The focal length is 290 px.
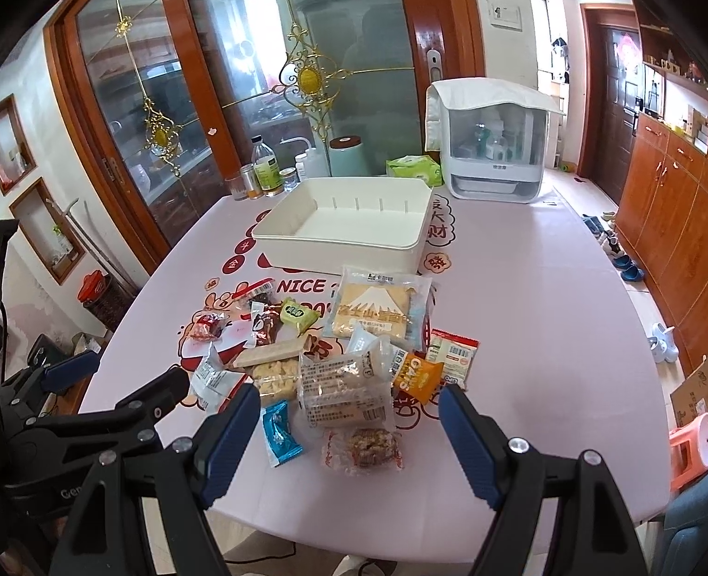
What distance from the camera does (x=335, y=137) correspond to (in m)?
0.783

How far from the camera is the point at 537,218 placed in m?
0.560

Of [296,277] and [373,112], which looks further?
[373,112]

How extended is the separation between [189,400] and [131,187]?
1.204 metres

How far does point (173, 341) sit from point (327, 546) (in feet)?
1.492

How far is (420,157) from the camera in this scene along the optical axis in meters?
0.688

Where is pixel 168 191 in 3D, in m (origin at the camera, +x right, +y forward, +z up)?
(-0.812, 1.014, 0.447)

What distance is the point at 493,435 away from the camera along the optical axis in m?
0.077

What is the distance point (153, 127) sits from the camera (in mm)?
770

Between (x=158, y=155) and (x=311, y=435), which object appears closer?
(x=311, y=435)

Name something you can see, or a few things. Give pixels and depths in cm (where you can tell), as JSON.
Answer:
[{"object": "big pale bag", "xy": [378, 309], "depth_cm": 40.8}, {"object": "clear rice-cracker bag", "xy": [343, 391]}, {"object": "brown nut cake", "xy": [366, 449], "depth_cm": 27.0}, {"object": "orange packet", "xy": [415, 372], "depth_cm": 30.1}]

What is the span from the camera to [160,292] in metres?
0.596

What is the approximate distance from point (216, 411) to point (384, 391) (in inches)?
9.20

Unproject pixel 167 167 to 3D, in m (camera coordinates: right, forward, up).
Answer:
(-0.802, 0.959, 0.545)

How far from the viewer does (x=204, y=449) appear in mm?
68

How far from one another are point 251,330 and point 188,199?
0.926 metres

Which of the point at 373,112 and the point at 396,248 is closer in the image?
the point at 396,248

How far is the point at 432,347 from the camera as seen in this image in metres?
0.362
